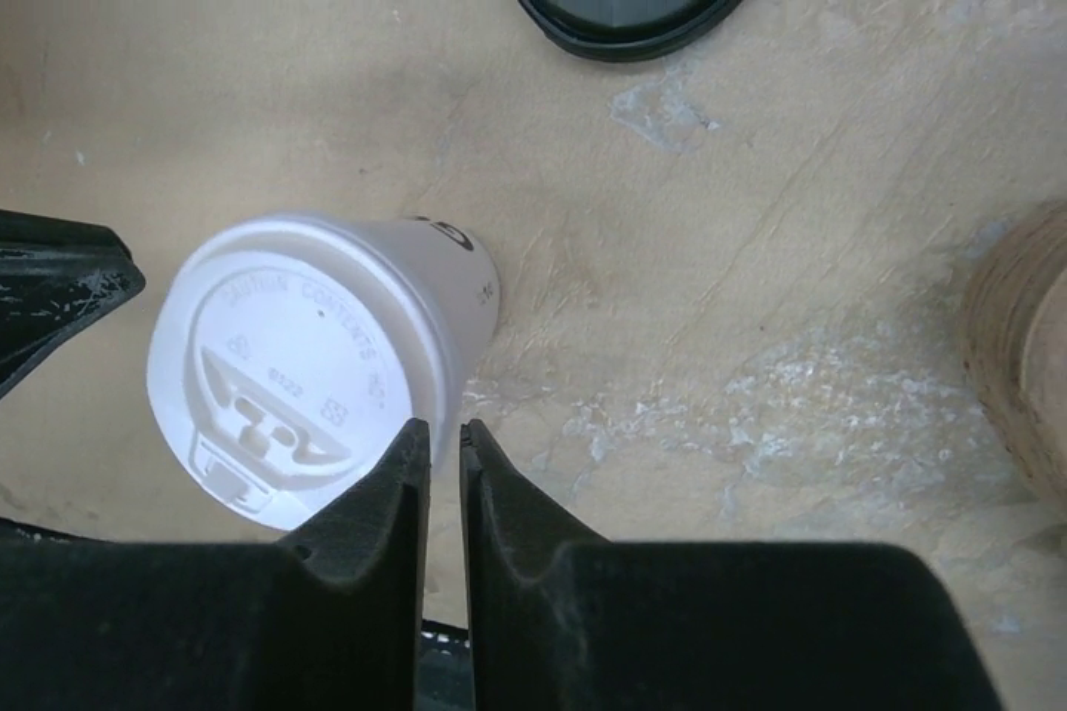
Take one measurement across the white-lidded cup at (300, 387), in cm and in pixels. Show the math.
Physical size ≈ 8.7 cm
Edges: (248, 518), (367, 222)
Apparent size = √((367 - 248)² + (518 - 222)²) = 319 px
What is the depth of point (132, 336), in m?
0.339
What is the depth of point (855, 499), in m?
0.246
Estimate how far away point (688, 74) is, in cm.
21.9
